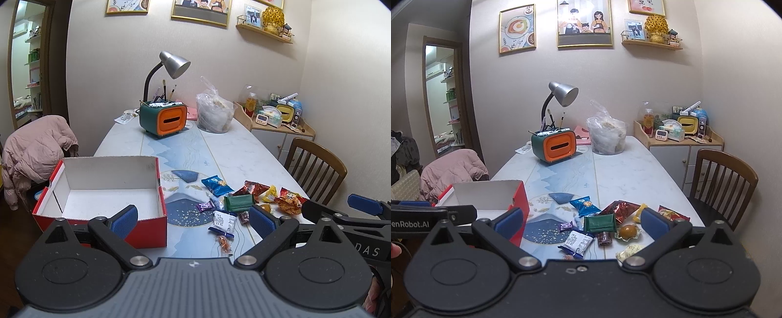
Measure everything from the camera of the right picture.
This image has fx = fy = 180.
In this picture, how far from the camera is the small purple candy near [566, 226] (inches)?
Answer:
About 18.5 in.
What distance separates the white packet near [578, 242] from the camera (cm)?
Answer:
Its depth is about 40.4 cm.
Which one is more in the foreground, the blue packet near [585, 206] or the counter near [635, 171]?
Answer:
The closer one is the blue packet.
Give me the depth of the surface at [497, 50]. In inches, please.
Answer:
I'd say 41.7 in.
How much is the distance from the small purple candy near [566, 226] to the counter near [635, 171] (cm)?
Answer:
Approximately 42.1 cm.
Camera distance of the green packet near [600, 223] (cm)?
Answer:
Estimated at 44.2 cm.
